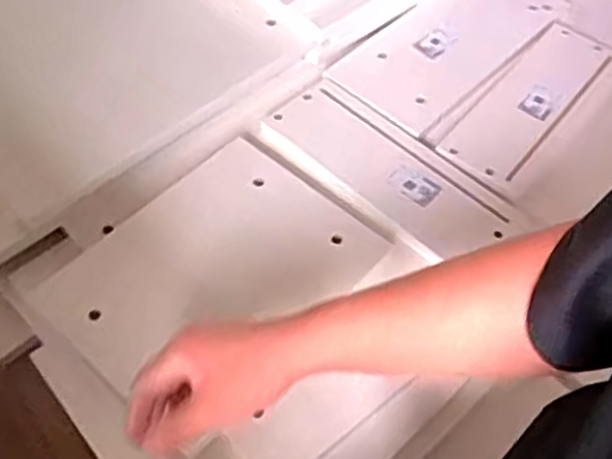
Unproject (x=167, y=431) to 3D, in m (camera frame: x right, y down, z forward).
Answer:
(-0.105, 0.153, 0.543)

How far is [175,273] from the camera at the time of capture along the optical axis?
2.372 feet

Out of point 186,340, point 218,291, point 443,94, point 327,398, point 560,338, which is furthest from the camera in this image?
point 443,94

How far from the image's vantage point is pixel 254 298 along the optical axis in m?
0.70

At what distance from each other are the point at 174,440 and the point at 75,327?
195 mm

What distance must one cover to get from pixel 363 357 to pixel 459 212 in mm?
299

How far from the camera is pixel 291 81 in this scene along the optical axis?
871 millimetres

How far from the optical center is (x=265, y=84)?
868mm

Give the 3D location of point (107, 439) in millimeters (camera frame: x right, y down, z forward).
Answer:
(-183, 193, 661)

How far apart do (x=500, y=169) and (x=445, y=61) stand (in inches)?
8.29

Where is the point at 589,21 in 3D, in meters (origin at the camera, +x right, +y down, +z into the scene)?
(0.402, -0.295, 0.984)

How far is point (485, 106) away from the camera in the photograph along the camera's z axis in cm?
85.1

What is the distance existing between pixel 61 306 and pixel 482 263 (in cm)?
41.5

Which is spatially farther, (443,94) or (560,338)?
(443,94)

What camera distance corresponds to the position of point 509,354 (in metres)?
0.48

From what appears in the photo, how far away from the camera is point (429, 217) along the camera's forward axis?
29.84 inches

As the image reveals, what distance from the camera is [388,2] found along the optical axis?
3.151 ft

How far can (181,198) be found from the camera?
78.1cm

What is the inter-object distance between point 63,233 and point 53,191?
4.6 centimetres

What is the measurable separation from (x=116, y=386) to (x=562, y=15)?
2.562 ft

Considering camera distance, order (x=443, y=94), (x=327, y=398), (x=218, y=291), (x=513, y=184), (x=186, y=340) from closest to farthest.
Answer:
(x=186, y=340) < (x=327, y=398) < (x=218, y=291) < (x=513, y=184) < (x=443, y=94)

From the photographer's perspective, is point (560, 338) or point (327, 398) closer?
point (560, 338)

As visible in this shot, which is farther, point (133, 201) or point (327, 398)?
point (133, 201)
